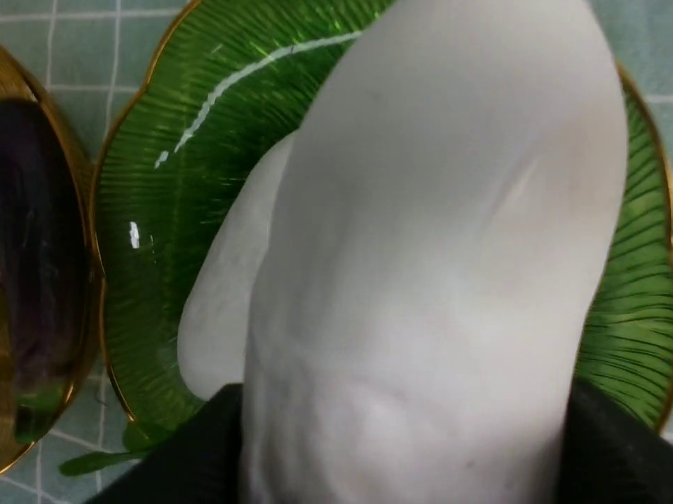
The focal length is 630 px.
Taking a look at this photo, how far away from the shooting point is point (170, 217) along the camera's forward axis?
30.2 cm

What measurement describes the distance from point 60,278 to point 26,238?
0.024 m

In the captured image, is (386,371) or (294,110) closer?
(386,371)

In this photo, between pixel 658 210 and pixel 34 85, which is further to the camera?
pixel 34 85

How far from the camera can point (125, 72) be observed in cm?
33.6

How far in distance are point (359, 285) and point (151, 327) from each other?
0.238 m

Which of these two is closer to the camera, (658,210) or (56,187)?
(658,210)

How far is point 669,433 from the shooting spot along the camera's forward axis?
8.68 inches

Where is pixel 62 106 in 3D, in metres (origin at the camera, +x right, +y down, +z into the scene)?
(-0.148, -0.079, 0.359)

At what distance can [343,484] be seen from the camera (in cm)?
7.9

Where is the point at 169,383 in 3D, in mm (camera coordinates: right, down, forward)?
(-75, 59, 293)

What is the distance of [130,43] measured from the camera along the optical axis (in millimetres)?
334

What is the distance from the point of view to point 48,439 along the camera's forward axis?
374 mm

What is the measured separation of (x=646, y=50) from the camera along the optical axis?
22.3 cm

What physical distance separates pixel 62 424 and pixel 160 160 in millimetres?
174

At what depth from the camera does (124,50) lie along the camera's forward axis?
1.103 feet

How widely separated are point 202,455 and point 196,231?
0.224m

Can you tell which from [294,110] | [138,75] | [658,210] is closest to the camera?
[658,210]

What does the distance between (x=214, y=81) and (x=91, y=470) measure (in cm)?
22.6

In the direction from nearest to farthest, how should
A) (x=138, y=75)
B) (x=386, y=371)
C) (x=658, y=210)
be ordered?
(x=386, y=371) < (x=658, y=210) < (x=138, y=75)

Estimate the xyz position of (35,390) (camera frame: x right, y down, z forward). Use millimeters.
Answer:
(-136, 63, 300)

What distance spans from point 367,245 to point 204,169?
230 millimetres

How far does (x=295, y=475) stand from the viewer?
0.082 metres
